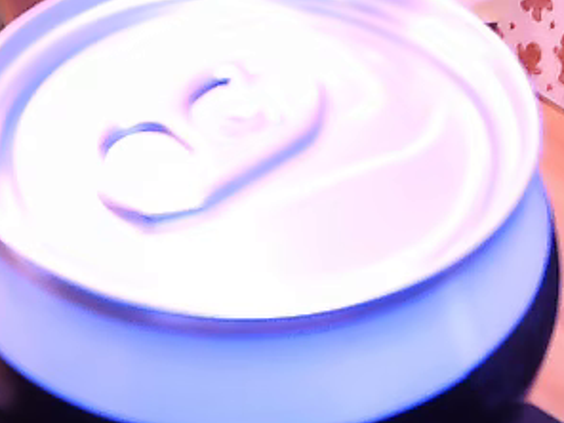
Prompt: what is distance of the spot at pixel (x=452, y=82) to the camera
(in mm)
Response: Approx. 96 millimeters

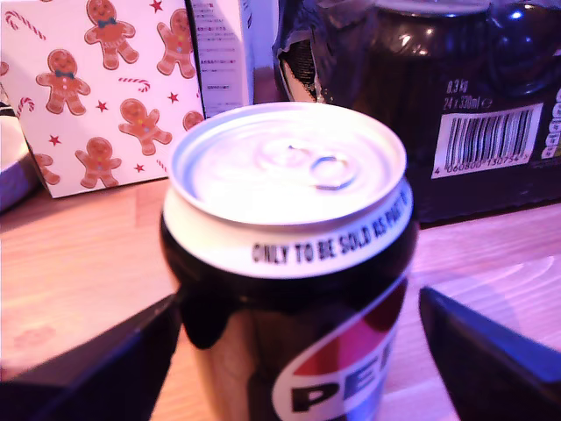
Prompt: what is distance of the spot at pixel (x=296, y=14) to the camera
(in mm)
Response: Approx. 309 millimeters

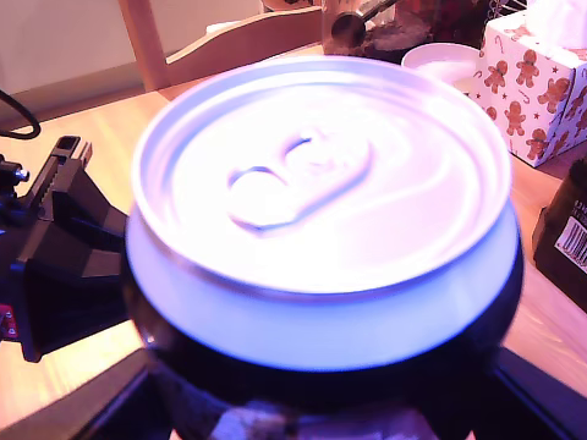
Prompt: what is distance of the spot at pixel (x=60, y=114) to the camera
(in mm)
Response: Approx. 2052 millimeters

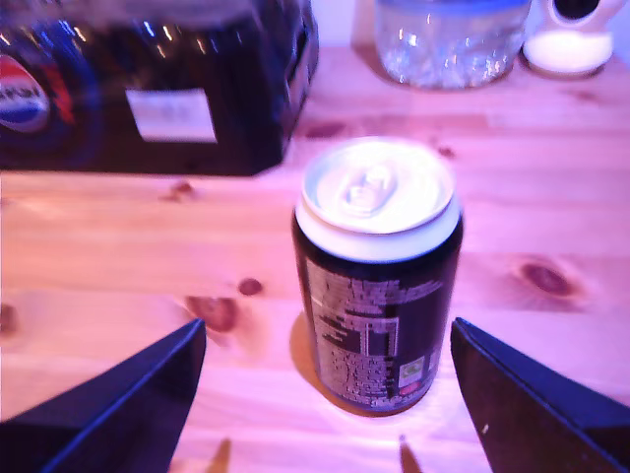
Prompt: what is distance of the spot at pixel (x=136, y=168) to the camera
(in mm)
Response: Approx. 370 millimeters

